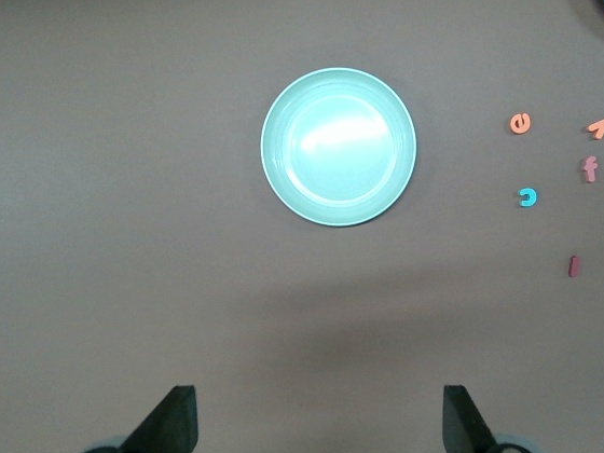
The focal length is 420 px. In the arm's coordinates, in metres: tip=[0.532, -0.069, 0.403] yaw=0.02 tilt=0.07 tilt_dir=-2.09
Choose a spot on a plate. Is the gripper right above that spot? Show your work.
Plate: at (338, 142)
Where the gripper would land: (351, 236)
Gap right in the picture: about -0.014 m
Gap up in the picture: about 0.125 m
Picture right, in the arm's axes = (cos(yaw), sin(yaw)) = (cos(0.02), sin(0.02)) = (1.000, 0.020)
Picture up, in the arm's axes = (-sin(yaw), cos(yaw)) = (-0.020, 1.000)
Move = gap right * picture right + gap up * picture up = -0.014 * (1.000, 0.020) + 0.125 * (-0.020, 1.000) = (-0.017, 0.125) m
Goal = tip + move = (0.532, -0.069) + (-0.017, 0.125) = (0.515, 0.056) m
Distance to move = sqrt((-0.017)^2 + 0.125^2) = 0.126 m
Lined up (within 0.02 m)? 0.126 >= 0.02, so no
